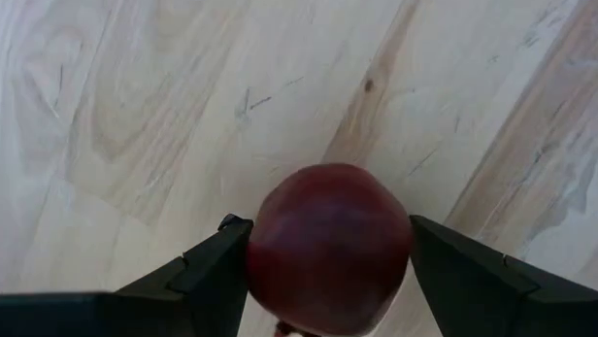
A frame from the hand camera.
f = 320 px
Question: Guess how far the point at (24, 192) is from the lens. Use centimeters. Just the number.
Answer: 12.8

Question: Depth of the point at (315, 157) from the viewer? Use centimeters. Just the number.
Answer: 10.8

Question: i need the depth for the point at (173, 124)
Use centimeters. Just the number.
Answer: 11.4

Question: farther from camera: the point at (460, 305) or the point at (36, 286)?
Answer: point at (36, 286)

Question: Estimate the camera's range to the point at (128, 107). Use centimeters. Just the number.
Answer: 11.6

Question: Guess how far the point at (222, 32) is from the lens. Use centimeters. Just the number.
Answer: 10.7

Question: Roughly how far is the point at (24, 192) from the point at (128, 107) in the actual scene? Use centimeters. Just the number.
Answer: 6.0

